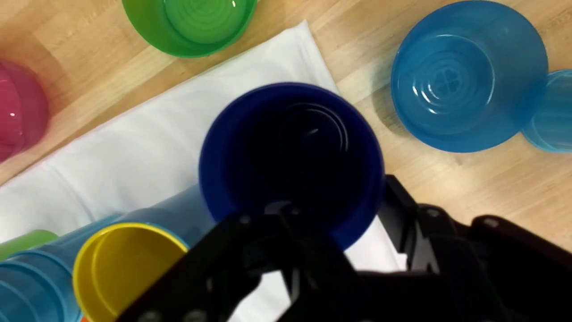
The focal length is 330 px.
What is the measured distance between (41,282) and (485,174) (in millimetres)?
381

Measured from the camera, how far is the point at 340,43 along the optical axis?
1.034 feet

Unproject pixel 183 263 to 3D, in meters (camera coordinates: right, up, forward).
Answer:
(-0.030, -0.029, 0.094)

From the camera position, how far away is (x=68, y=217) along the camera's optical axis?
1.203 feet

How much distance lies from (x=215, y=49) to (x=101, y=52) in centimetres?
13.1

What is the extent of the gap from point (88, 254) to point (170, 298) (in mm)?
162

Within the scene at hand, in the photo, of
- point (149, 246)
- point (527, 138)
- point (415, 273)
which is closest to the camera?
point (415, 273)

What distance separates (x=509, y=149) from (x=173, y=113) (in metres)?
0.332

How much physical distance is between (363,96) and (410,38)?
0.066 metres

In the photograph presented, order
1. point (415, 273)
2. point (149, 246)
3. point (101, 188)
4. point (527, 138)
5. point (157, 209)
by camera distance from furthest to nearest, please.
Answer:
point (101, 188)
point (527, 138)
point (149, 246)
point (157, 209)
point (415, 273)

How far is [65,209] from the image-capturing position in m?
0.365

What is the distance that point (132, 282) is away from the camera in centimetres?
24.1

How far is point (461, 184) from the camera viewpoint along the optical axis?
0.324m

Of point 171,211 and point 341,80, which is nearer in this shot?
point 171,211

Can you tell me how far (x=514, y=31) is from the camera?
0.887 feet

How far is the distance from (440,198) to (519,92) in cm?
11.7

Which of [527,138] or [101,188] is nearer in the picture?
[527,138]

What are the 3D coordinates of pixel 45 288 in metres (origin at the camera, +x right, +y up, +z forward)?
(-0.164, -0.087, 0.224)

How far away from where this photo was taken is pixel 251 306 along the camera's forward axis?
37.0 centimetres

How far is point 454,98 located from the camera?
1.016 ft

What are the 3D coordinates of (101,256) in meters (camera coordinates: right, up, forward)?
(-0.124, -0.064, 0.219)

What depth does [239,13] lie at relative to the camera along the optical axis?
12.47 inches

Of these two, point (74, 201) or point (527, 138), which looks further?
point (74, 201)
